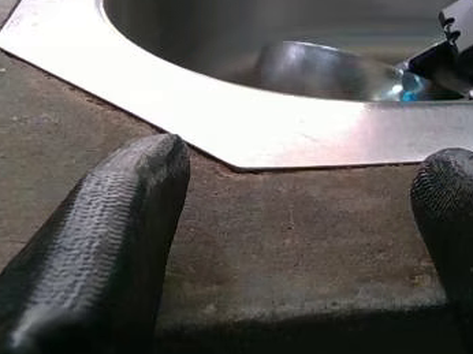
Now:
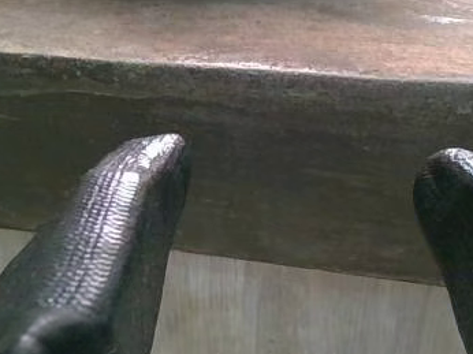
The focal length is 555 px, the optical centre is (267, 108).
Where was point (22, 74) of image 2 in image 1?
out of view
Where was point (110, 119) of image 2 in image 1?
out of view
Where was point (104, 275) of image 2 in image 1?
on the gripper
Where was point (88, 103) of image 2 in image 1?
out of view
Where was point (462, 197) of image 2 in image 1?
on the gripper
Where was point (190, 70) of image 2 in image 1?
out of view
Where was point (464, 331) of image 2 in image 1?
on the gripper
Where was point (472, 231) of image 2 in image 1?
on the gripper
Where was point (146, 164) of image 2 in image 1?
on the gripper
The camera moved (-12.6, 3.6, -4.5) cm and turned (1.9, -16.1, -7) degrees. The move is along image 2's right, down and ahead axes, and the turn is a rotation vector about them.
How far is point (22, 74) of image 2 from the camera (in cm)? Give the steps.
Match in image 1: out of view, so can't triangulate
Estimated depth: about 17.2 cm
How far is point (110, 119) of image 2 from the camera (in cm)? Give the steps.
Match in image 1: out of view, so can't triangulate
Estimated depth: about 17.3 cm
